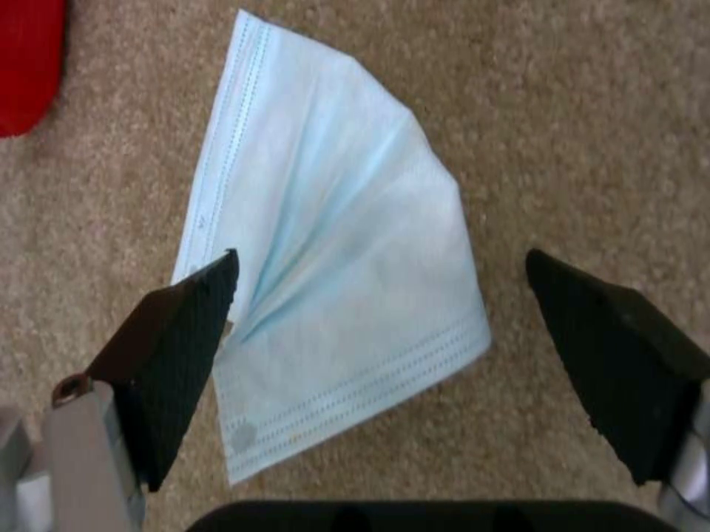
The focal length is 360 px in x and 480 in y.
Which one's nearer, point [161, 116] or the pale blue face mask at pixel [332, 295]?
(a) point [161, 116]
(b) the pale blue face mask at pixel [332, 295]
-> b
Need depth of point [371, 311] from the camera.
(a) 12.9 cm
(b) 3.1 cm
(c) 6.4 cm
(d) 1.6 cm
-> a
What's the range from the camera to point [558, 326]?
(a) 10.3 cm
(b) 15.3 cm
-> a
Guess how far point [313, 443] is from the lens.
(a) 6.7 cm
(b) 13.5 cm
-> b
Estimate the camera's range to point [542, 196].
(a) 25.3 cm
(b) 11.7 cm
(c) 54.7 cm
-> b
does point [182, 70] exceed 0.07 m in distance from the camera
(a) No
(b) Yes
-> b
